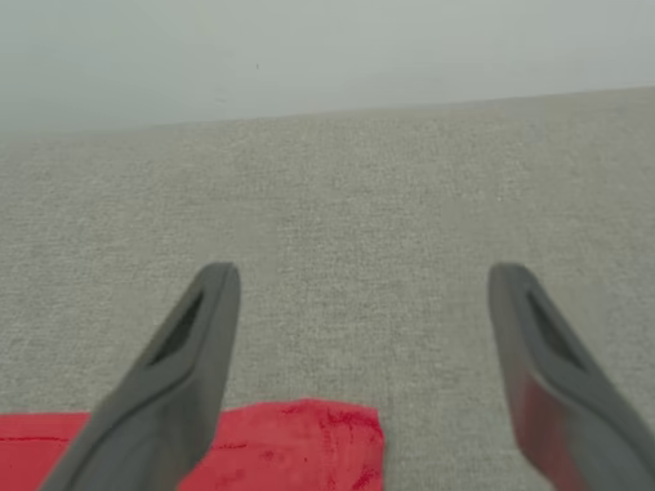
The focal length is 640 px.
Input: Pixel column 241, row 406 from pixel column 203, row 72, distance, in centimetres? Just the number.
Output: 40.3
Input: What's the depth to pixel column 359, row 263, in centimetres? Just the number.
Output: 28.0
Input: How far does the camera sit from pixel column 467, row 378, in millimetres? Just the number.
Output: 227
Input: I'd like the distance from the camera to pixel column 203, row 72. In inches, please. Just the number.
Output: 22.2
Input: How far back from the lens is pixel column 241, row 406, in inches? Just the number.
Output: 9.0
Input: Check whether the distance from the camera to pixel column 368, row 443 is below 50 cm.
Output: Yep
